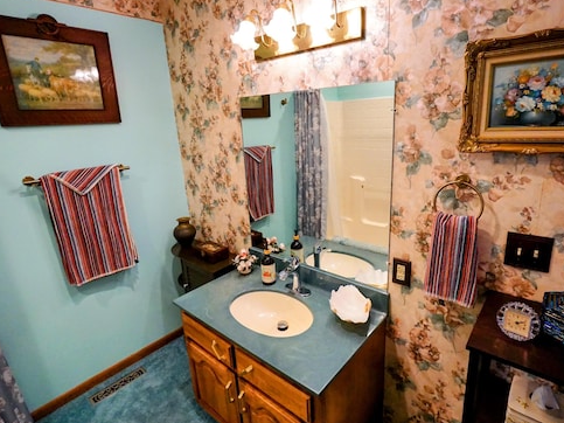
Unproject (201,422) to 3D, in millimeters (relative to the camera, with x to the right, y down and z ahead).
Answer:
(-458, 1217, 1824)

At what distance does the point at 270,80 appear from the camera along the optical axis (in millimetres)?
1553

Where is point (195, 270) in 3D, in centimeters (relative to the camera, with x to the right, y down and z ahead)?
(-56, 38, 205)

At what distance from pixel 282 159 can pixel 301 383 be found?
109 cm

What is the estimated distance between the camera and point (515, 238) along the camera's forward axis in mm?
996

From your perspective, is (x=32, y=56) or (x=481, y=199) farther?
(x=32, y=56)

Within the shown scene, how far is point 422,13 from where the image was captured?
102cm

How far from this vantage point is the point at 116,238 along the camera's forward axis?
2.02 metres

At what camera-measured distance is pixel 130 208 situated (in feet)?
7.01

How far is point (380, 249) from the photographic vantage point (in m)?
1.36

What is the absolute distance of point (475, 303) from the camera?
1.13 m

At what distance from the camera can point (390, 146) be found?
121cm

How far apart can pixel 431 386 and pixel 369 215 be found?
0.81 metres

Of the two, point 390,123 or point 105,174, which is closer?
point 390,123

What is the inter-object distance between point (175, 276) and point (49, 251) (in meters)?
0.85

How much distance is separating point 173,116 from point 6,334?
1.62 metres

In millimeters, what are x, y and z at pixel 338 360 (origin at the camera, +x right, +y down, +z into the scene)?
(213, 552, 1135)

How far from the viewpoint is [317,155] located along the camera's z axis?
1517 mm

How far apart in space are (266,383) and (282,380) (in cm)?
12

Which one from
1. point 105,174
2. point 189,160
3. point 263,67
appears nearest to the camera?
point 263,67

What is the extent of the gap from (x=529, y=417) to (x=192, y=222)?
7.25 ft

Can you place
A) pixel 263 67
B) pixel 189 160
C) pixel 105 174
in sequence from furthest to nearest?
1. pixel 189 160
2. pixel 105 174
3. pixel 263 67

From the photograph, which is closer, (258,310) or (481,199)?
(481,199)
